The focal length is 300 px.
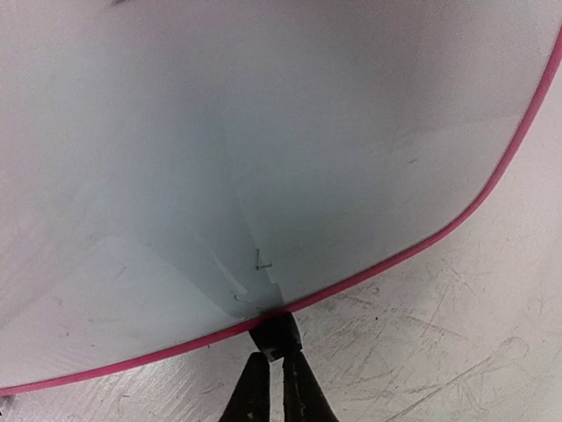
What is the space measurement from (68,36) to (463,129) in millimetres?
205

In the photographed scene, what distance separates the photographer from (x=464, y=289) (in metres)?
0.133

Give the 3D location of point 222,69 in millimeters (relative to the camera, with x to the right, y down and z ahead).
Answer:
(-22, -59, 115)

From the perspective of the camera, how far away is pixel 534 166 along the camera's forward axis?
0.148 m

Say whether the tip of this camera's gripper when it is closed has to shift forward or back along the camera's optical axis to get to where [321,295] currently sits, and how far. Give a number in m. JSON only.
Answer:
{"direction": "forward", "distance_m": 0.027}

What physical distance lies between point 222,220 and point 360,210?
57 mm

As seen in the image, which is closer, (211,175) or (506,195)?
(211,175)

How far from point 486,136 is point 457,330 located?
0.355ft

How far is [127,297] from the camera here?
10.7cm

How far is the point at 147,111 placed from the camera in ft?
0.361

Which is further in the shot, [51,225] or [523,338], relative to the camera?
[523,338]

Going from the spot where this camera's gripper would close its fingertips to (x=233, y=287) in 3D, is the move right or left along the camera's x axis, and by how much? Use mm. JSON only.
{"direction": "left", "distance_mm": 18}

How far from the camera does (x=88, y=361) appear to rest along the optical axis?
10.3cm

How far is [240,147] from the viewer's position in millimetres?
116

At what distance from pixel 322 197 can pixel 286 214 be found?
1.7cm

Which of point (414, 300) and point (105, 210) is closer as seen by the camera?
point (105, 210)

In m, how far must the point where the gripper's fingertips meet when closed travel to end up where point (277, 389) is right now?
0.033

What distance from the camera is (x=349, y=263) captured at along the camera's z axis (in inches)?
4.84

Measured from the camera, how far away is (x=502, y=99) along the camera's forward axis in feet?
0.474

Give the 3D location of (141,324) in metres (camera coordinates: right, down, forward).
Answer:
(-0.053, 0.045, 0.108)

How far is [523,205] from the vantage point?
0.472 ft

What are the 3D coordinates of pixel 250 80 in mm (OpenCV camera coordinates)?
(-10, -54, 117)

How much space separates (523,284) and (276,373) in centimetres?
16.1

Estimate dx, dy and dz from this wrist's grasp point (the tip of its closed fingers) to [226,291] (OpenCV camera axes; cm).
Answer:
(-2.1, -2.0, 2.0)

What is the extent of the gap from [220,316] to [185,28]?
0.403ft
